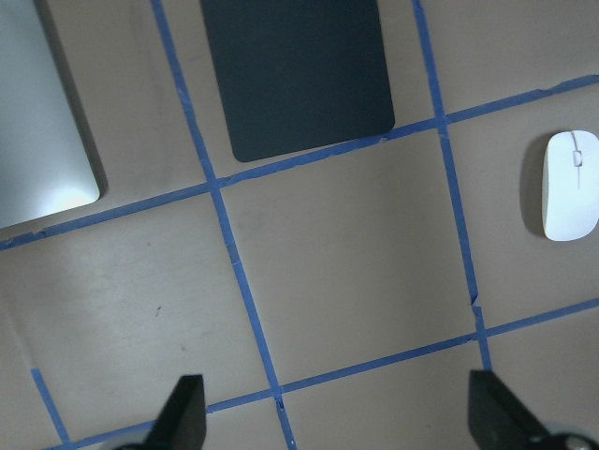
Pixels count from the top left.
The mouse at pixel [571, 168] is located 15.2 in from the end effector's fingertips.
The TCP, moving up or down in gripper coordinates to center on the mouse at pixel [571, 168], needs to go 3.3 in up.
